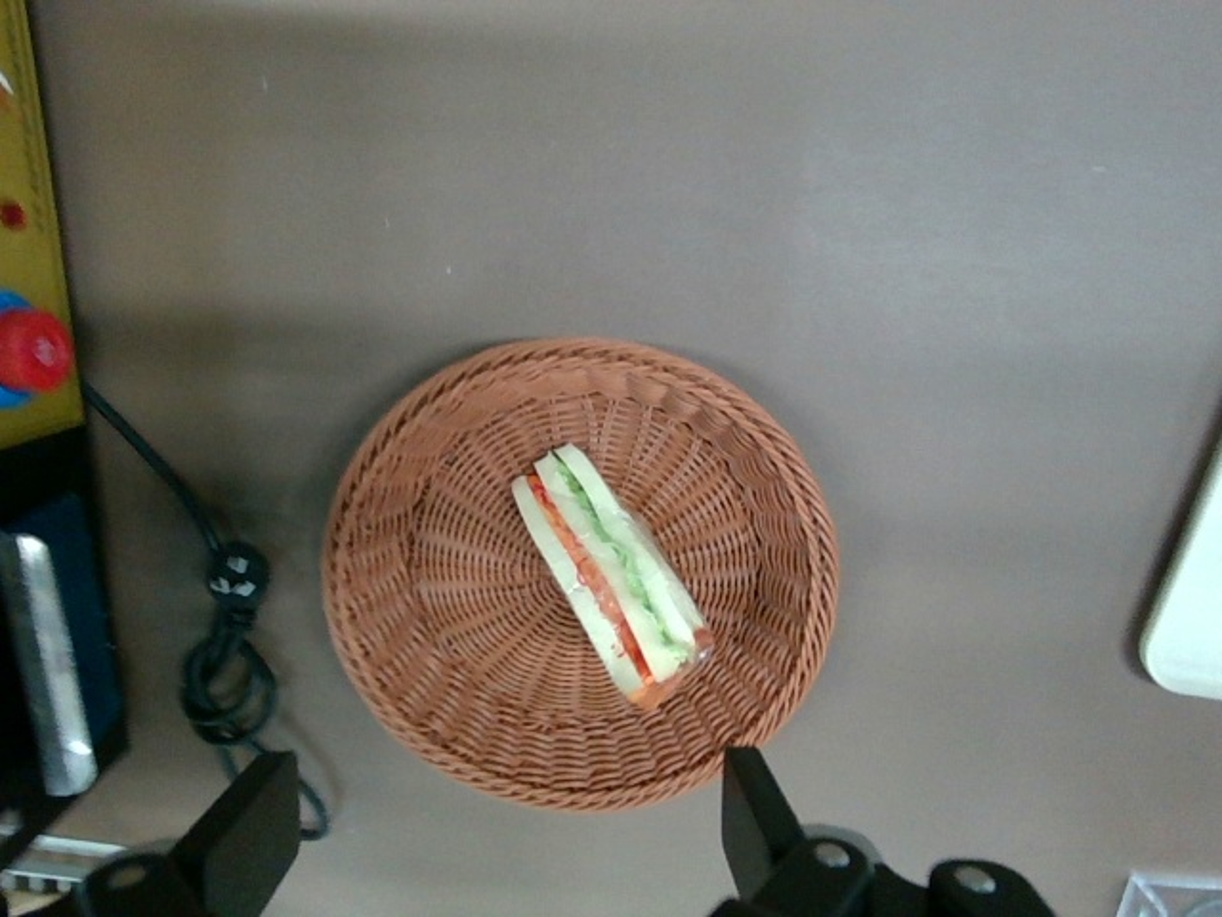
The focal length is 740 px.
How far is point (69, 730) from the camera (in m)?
0.39
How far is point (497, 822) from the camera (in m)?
0.53
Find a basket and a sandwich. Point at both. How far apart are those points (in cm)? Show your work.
Basket: at (464, 648), depth ≈ 47.6 cm
Sandwich: at (642, 621), depth ≈ 35.9 cm
Offset across the image ≈ 11.8 cm
Depth offset = 47.6 − 35.9 = 11.7 cm
Distance = √(offset across the image² + depth offset²) = √(11.8² + 11.7²) = 16.6 cm
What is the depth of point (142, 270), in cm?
42.3
